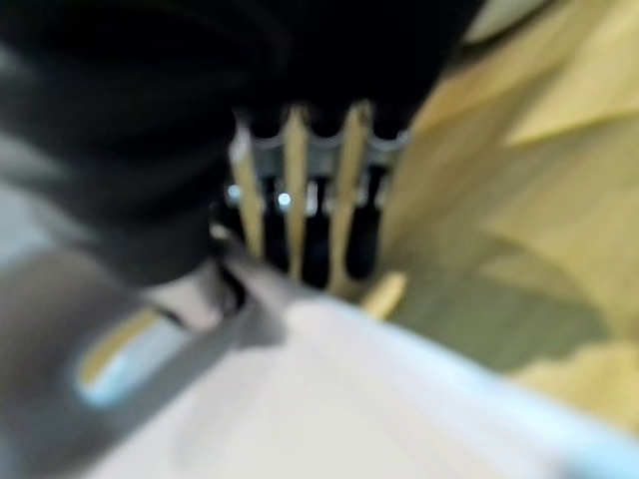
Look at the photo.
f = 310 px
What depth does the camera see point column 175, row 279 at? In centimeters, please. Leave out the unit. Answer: 8.9
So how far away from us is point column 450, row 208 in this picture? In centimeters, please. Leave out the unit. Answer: 16.8
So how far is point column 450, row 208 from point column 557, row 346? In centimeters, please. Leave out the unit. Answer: 8.4
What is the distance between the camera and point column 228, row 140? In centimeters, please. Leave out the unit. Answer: 6.8
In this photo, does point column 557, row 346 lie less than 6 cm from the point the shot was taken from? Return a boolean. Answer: False
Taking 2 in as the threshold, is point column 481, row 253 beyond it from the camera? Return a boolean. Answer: True
